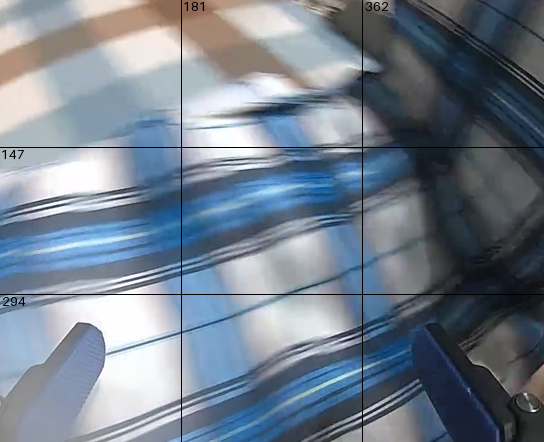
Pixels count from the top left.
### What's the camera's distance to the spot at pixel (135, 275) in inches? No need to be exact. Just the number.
7

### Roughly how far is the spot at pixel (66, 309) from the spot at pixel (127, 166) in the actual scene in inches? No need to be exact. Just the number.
3

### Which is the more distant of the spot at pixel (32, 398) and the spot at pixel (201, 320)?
spot at pixel (201, 320)

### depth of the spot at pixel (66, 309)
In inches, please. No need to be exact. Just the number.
6

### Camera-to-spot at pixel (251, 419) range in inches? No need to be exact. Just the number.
6

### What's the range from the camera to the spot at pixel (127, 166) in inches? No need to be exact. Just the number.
8

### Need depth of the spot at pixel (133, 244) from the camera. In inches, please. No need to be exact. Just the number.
7

